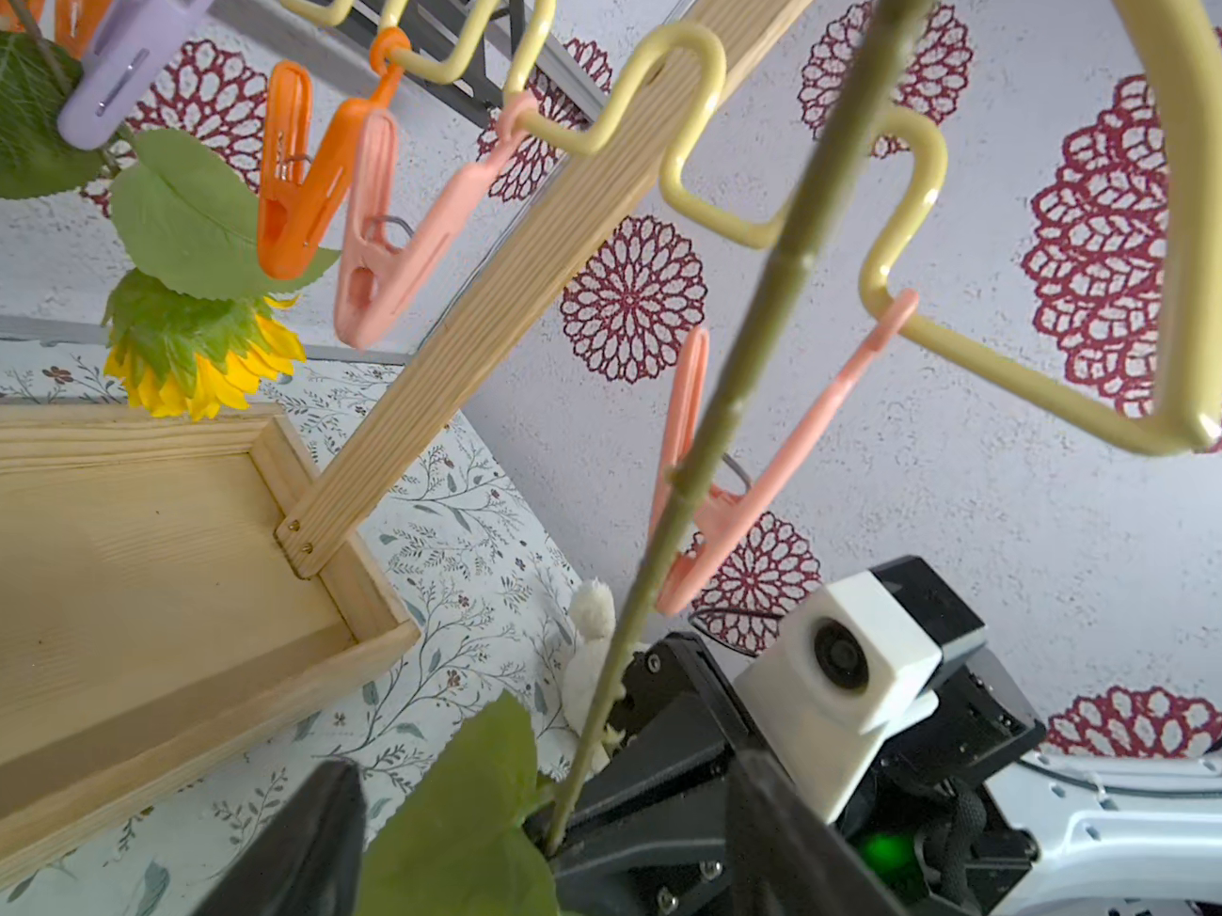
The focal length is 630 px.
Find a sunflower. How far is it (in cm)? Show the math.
Position in the image: (209, 362)
Edges: (190, 417), (212, 300)
Span in the image = √((212 - 190)² + (417 - 300)²) = 119 px
Actual span ≈ 5.0 cm
Distance from the camera = focal length × actual span / span in the image = 630 × 5.0 / 119 = 26.5 cm
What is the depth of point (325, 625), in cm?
50.4
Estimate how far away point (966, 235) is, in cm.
66.6
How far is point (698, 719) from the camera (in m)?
0.212
